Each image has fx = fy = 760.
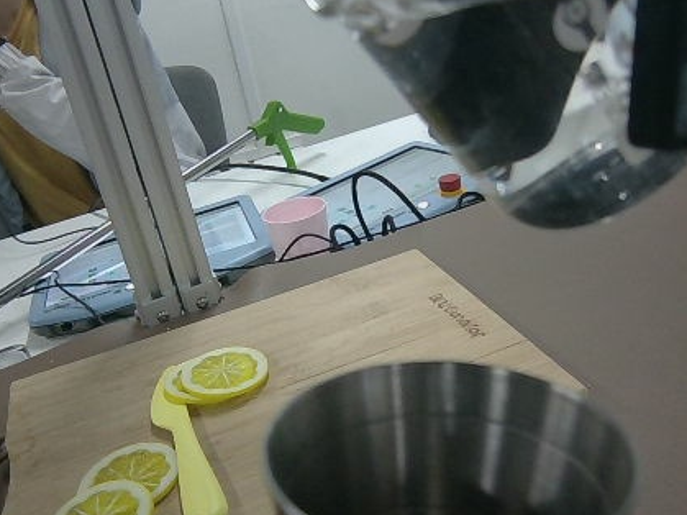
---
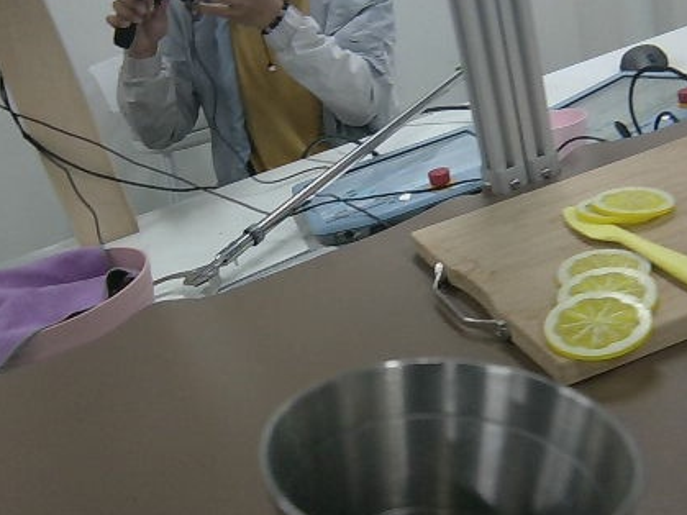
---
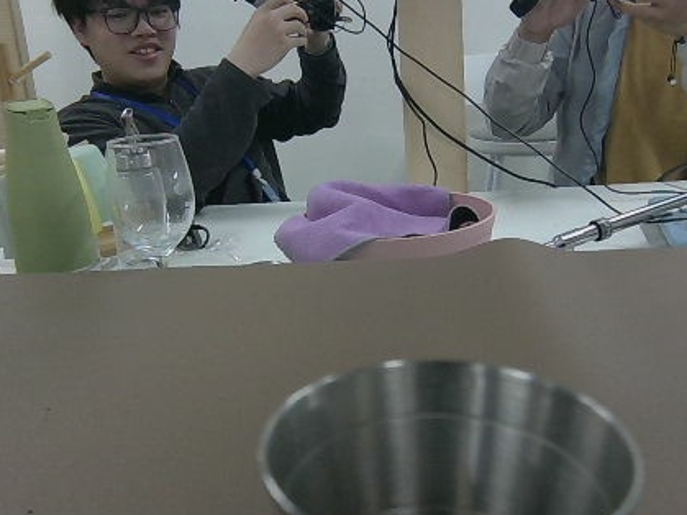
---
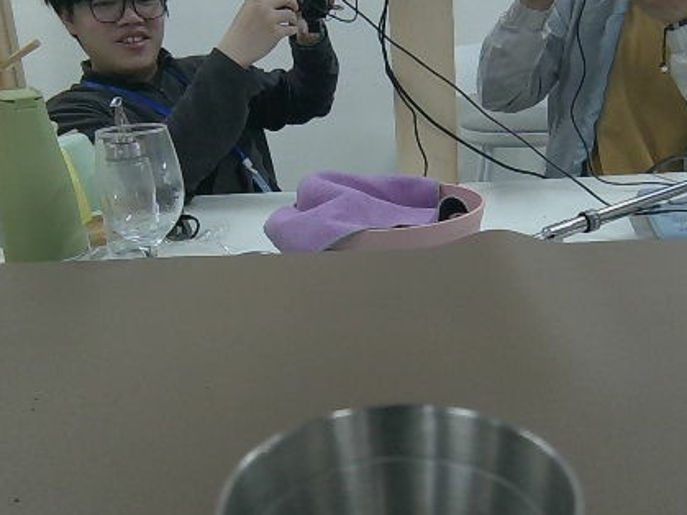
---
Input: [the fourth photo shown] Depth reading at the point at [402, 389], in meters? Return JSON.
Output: {"estimate_m": 0.372}
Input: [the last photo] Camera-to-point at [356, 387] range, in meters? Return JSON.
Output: {"estimate_m": 0.377}
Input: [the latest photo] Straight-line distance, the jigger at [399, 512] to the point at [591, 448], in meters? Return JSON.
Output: {"estimate_m": 0.125}
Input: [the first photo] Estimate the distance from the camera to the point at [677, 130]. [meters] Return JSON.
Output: {"estimate_m": 0.124}
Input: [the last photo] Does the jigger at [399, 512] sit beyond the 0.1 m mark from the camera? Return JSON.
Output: {"estimate": true}
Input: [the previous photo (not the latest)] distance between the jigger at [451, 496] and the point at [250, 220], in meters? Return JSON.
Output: {"estimate_m": 0.958}
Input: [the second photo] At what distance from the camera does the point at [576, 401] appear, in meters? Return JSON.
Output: {"estimate_m": 0.219}
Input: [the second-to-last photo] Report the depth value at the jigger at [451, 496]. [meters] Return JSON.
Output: {"estimate_m": 0.223}
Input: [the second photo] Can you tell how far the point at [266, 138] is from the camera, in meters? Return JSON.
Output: {"estimate_m": 1.425}
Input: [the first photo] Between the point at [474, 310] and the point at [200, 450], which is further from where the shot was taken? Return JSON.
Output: {"estimate": "point at [474, 310]"}
